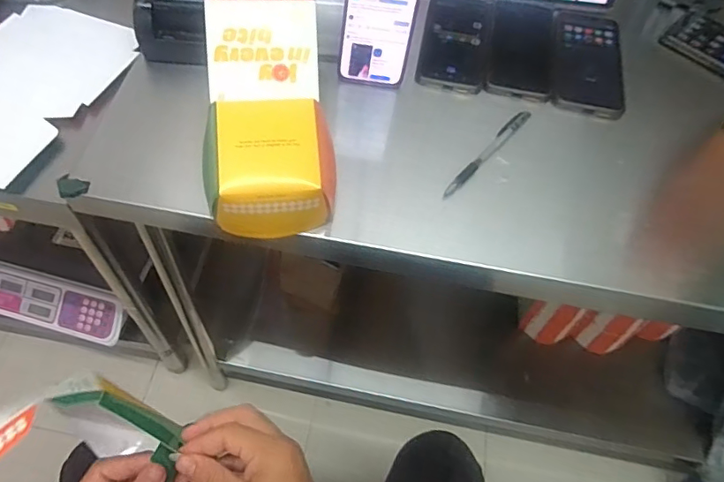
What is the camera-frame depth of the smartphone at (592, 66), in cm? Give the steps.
Edge pixels: (587, 15), (587, 114)
Physical size across the view ~ 12.1 cm
Size in pixels = 114 - 15 = 99 px
Focal length ~ 510 px
Depth = focal length * physical size / size in pixels = 510 * 12.1 / 99 = 62.3 cm
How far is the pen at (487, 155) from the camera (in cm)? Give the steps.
Edge pixels: (528, 111), (442, 197)
Physical size across the view ~ 13.0 cm
Size in pixels = sqrt((528 - 442)**2 + (197 - 111)**2) = 122 px
Depth = focal length * physical size / size in pixels = 510 * 13.0 / 122 = 54.3 cm
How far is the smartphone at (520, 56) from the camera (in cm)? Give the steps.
Edge pixels: (526, 1), (516, 96)
Physical size across the view ~ 11.9 cm
Size in pixels = sqrt((526 - 516)**2 + (96 - 1)**2) = 96 px
Depth = focal length * physical size / size in pixels = 510 * 11.9 / 96 = 63.2 cm
